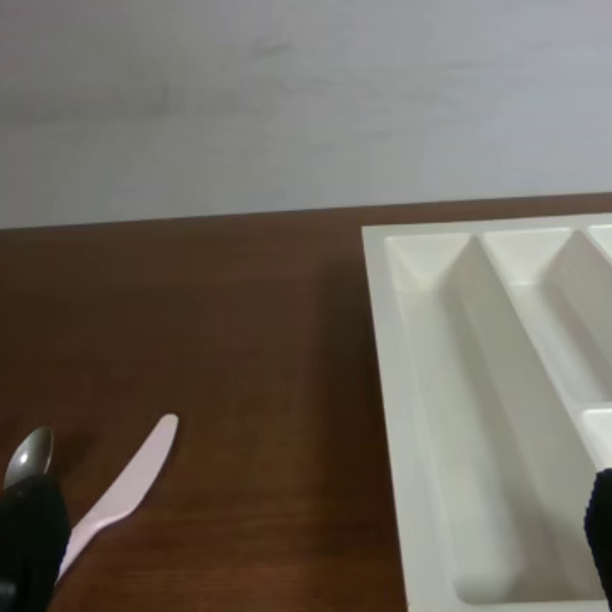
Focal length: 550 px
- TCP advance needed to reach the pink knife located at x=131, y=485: 0.162 meters
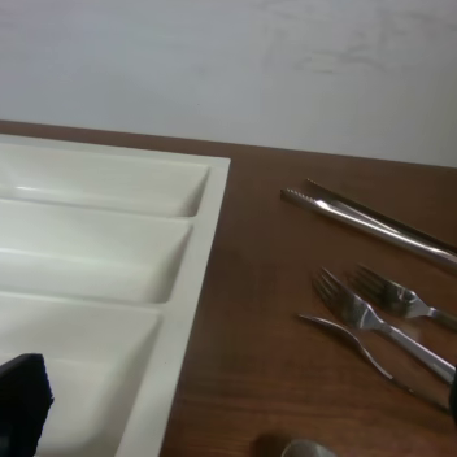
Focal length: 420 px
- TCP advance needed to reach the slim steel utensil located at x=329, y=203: 0.368 meters
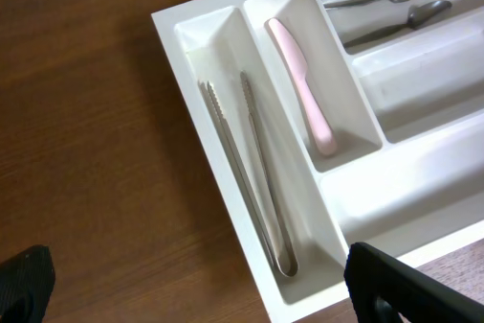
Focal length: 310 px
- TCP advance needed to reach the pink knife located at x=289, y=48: 0.317 meters
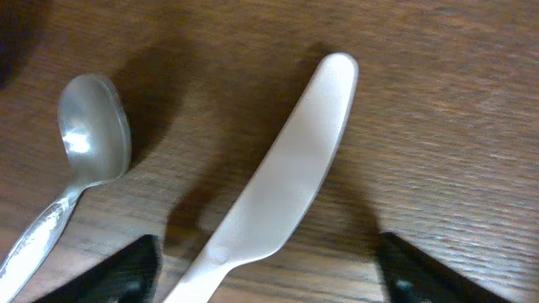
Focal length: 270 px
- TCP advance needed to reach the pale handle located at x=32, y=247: 0.006 meters
